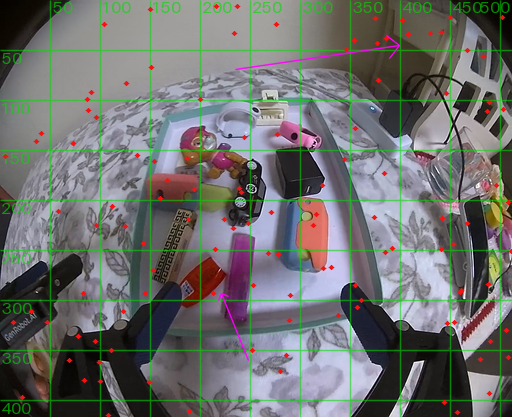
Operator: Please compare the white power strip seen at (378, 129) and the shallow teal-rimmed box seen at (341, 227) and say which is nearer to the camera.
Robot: the shallow teal-rimmed box
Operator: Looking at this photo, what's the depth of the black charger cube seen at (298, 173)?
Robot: 190 millimetres
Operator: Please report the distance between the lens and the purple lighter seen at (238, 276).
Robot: 173 millimetres
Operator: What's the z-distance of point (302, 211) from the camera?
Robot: 183 millimetres
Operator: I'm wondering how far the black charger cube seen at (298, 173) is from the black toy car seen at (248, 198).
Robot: 56 millimetres
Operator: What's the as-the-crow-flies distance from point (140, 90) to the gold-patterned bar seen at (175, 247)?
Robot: 479 millimetres
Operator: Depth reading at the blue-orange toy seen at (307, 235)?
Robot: 172 millimetres
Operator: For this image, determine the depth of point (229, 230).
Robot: 202 millimetres
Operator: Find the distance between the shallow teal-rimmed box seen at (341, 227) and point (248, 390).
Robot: 191 millimetres
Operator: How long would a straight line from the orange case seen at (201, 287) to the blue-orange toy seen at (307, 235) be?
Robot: 104 millimetres
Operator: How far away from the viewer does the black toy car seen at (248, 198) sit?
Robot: 180 millimetres
